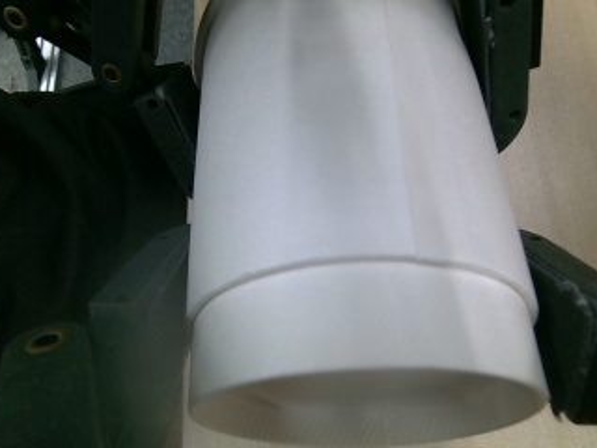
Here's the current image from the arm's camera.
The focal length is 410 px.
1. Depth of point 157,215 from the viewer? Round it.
0.24 m
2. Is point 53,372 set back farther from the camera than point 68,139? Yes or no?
no
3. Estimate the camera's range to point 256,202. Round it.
0.06 m
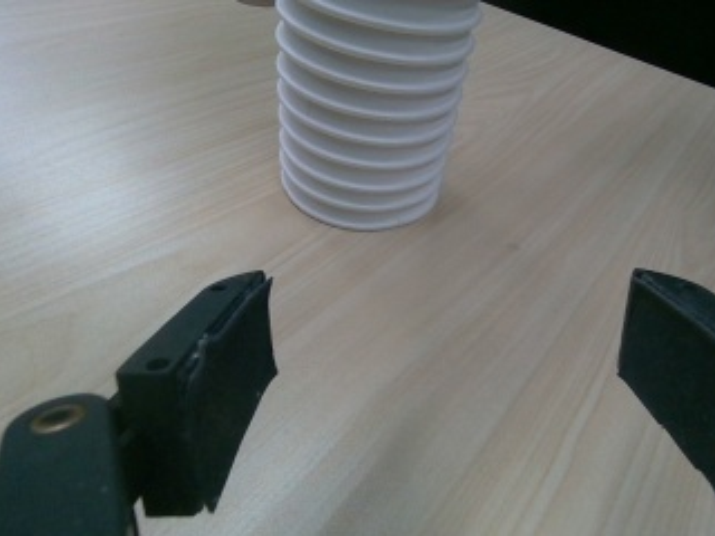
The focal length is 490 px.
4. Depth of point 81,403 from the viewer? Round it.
0.07 m
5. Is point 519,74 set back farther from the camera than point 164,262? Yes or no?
yes
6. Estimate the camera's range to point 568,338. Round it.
0.20 m
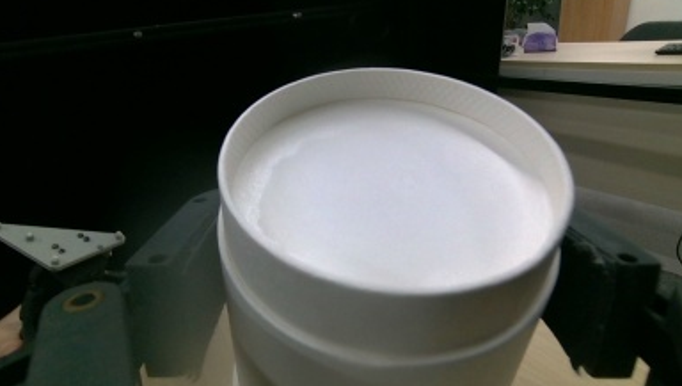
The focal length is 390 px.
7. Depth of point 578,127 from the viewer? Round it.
1.49 m
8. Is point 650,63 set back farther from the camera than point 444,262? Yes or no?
yes
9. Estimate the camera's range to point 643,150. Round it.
1.34 m
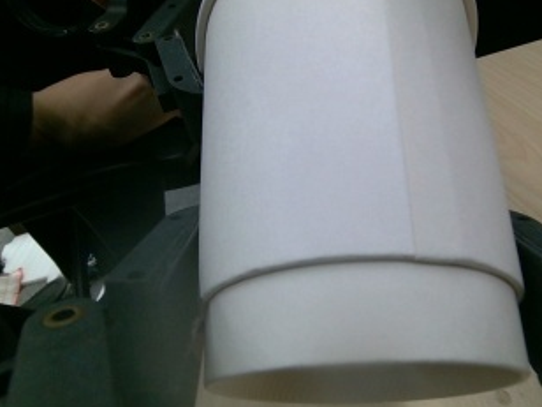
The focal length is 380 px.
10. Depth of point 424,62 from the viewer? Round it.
0.06 m
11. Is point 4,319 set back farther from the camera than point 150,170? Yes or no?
no
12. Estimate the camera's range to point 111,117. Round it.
0.36 m
